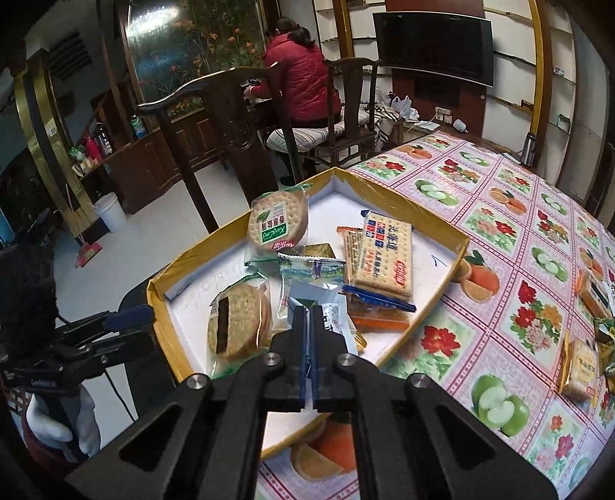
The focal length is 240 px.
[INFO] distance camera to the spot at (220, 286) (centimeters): 26.4
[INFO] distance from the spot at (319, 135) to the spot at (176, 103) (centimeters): 89.0
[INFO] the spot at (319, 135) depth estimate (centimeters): 115.9
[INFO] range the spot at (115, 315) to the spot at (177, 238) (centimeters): 166.6
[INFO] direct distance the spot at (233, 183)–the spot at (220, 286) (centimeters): 202.3
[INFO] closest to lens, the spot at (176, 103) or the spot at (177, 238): spot at (176, 103)
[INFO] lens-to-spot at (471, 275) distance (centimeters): 23.5
